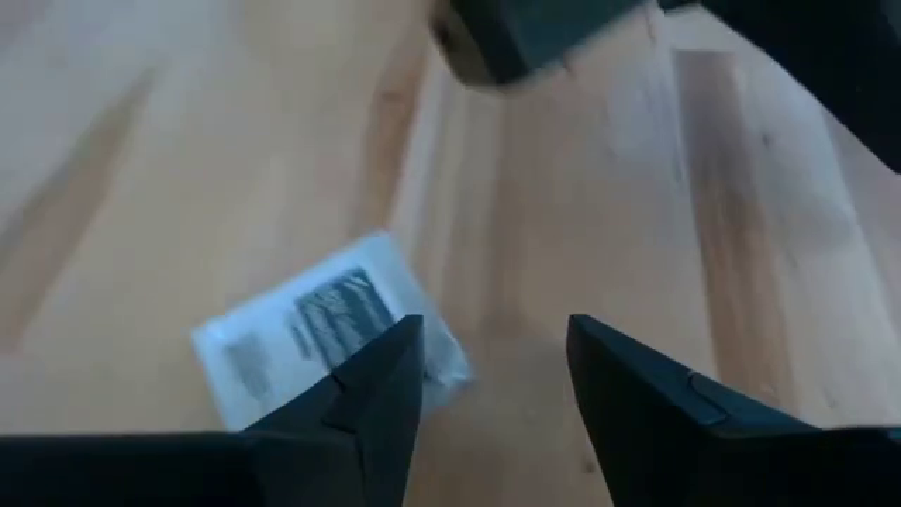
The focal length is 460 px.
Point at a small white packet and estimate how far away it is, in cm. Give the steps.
Location: (273, 345)
Edges: (223, 418), (432, 305)
Apparent size = √((432 − 223)² + (418 − 305)²) = 238 px
Actual size ≈ 5.6 cm
Depth = focal length × actual size ÷ apparent size = 460 × 5.6 ÷ 238 = 10.8 cm
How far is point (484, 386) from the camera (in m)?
0.11
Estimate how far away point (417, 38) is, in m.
0.17
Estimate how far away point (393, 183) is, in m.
0.14
